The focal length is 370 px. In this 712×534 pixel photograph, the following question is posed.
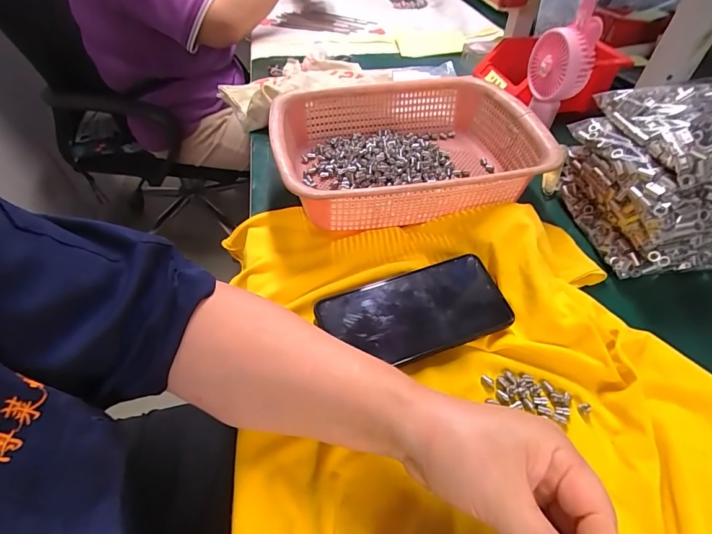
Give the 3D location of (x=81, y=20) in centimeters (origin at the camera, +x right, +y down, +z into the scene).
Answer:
(-57.3, -51.6, 78.3)

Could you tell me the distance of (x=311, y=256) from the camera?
381mm

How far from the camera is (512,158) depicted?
0.459m

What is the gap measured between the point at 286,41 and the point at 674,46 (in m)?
0.714

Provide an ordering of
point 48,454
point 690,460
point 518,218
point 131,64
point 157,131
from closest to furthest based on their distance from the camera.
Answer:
point 48,454 < point 690,460 < point 518,218 < point 131,64 < point 157,131

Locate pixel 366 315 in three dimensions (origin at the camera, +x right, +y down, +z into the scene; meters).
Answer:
(0.009, 0.042, 0.321)

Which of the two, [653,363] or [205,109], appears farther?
[205,109]

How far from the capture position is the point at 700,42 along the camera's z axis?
13.71 inches

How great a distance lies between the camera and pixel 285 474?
254 mm

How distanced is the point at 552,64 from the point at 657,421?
38.2cm

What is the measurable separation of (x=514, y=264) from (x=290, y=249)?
0.219m

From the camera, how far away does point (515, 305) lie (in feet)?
1.111

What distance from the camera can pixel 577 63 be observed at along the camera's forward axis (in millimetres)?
414

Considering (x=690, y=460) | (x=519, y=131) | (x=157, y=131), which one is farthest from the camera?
(x=157, y=131)

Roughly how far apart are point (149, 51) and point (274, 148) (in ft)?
2.271

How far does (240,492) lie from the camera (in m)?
0.250

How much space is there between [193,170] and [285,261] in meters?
0.815

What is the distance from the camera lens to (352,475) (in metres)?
0.255

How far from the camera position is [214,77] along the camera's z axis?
0.909m

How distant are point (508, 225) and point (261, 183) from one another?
0.965 ft

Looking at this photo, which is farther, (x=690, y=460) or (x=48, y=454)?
(x=690, y=460)

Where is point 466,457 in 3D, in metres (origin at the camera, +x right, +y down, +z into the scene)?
(0.053, 0.092, 0.181)

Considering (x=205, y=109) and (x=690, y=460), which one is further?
(x=205, y=109)
